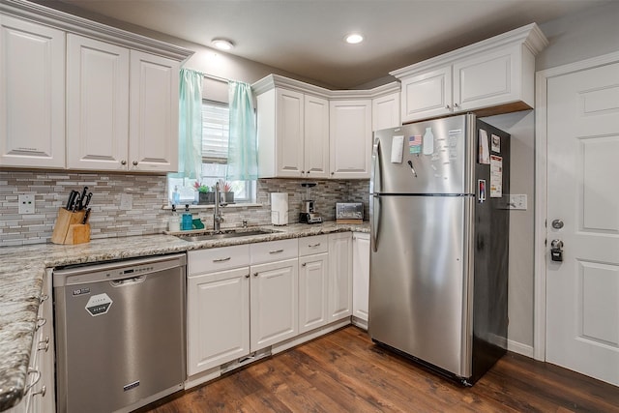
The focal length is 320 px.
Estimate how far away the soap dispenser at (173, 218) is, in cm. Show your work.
Opposite edges: (174, 204), (173, 232)
Actual size across the view: about 21.9 cm
Size in pixels = sqrt((174 - 173)^2 + (232 - 204)^2) = 28 px
Distance = focal length * actual size / size in pixels = 320 * 21.9 / 28 = 250.3 cm
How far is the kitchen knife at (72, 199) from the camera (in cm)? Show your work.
Opposite edges: (74, 189), (70, 210)
Actual size across the view: about 13.8 cm
Size in pixels = sqrt((74 - 70)^2 + (210 - 189)^2) = 21 px
Distance = focal length * actual size / size in pixels = 320 * 13.8 / 21 = 210.3 cm
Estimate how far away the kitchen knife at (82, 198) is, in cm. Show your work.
Opposite edges: (84, 186), (81, 209)
Actual size across the view: about 15.2 cm
Size in pixels = sqrt((84 - 81)^2 + (209 - 186)^2) = 23 px
Distance = focal length * actual size / size in pixels = 320 * 15.2 / 23 = 211.5 cm
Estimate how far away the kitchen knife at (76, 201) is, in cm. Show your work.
Opposite edges: (76, 190), (74, 211)
Actual size across the view: about 13.5 cm
Size in pixels = sqrt((76 - 74)^2 + (211 - 190)^2) = 21 px
Distance = focal length * actual size / size in pixels = 320 * 13.5 / 21 = 205.7 cm
